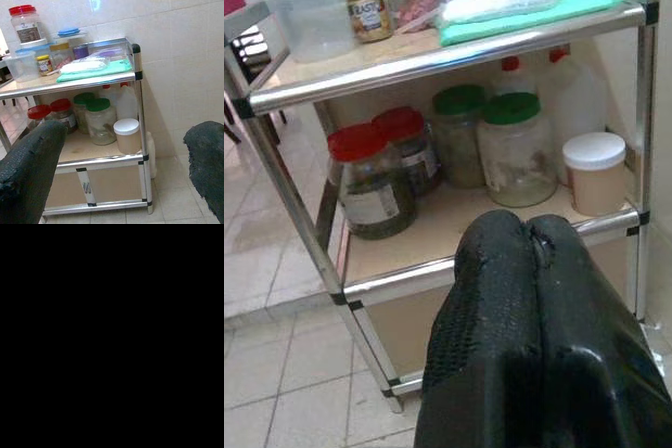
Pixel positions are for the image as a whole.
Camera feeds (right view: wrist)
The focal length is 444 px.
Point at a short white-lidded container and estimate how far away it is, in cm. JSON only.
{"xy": [598, 171], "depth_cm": 74.2}
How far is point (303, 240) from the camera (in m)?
0.67
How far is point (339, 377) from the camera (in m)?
0.99
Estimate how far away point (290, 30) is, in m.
0.66
